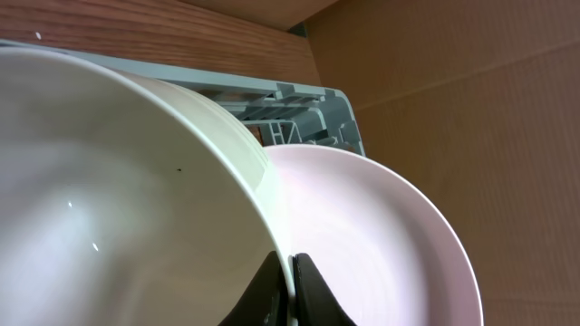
Give me the depth of the spot at pixel (515, 292). In millimetres, please. Digits only.
Answer:
458
What depth would a depth sensor at the camera report for the spot at pixel (559, 191) in millimetres? Digits only.
Answer:
408
Camera distance of the spot at pixel (411, 213) in millimetres? Digits only.
Answer:
164
what is distance between the spot at pixel (442, 295) and the spot at pixel (559, 191)
In millimetres, please. Digits only.
Answer:
389
